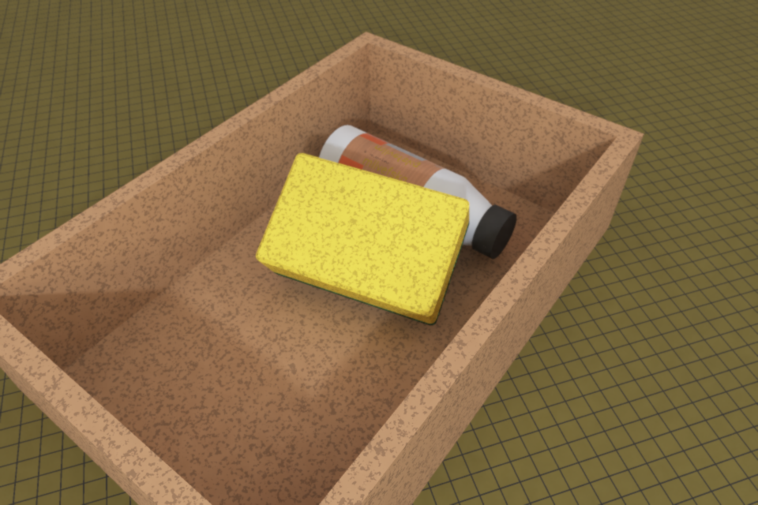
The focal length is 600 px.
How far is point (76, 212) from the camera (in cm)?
41.1
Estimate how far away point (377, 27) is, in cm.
58.6
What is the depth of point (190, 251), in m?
0.363
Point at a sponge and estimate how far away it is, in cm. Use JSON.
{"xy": [365, 237], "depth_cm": 32.1}
